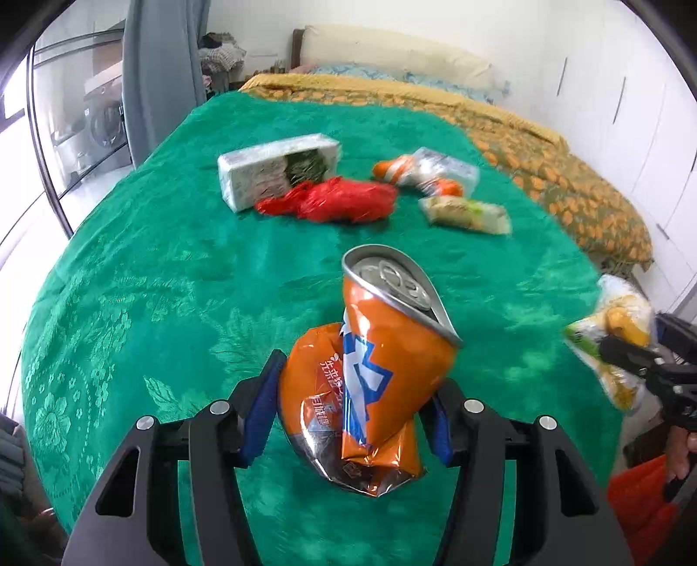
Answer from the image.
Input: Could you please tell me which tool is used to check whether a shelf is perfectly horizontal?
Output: A spirit level
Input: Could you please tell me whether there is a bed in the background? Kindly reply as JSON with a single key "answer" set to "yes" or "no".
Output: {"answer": "yes"}
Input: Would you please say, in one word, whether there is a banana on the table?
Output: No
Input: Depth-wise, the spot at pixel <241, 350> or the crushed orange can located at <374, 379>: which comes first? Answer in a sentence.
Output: The closer one is the crushed orange can located at <374, 379>.
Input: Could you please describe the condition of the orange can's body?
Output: Crushed and bent
